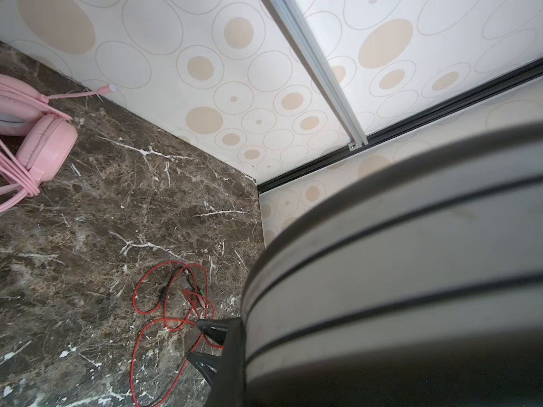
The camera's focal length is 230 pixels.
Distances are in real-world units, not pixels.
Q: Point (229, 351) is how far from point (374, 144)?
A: It comes to 856 mm.
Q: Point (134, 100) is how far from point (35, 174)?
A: It comes to 300 mm.
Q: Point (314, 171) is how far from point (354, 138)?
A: It comes to 181 mm.
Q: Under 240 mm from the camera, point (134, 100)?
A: nope
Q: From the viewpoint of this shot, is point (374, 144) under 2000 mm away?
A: yep
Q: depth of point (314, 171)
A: It's roughly 927 mm from the lens.
